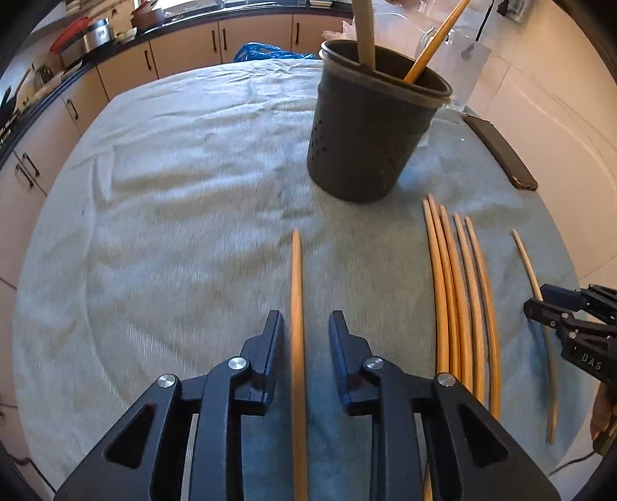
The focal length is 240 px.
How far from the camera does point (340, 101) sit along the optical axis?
108 mm

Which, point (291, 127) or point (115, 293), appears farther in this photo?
point (291, 127)

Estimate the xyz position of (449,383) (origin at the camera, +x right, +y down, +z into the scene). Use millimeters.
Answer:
(50, 44, 63)

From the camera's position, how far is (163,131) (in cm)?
20.1

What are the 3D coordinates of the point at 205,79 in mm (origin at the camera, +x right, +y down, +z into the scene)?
(-159, -279, 269)

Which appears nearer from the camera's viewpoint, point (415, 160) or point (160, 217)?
point (160, 217)

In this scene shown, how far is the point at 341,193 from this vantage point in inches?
6.55

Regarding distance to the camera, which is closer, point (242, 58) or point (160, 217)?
point (160, 217)

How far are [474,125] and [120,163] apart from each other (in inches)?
19.51

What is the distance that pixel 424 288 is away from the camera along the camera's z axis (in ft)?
0.477

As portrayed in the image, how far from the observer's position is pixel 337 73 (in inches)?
3.64

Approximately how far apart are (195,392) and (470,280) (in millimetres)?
183

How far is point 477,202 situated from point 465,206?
0.024 m

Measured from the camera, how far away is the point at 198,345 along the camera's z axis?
0.384ft

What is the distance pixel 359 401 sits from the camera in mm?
67

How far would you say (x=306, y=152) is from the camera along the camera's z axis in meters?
0.192

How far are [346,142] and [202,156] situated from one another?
0.427 feet

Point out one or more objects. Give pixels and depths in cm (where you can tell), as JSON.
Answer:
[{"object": "pale grey-green ribbed cloth", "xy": [173, 200], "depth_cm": 15.9}, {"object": "cabinets", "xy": [185, 50]}, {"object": "round plastic holder", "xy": [370, 130], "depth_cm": 11.5}, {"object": "long thin wooden sticks", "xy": [459, 292], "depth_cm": 13.9}, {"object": "long thin wooden stick", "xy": [297, 308], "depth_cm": 13.0}]
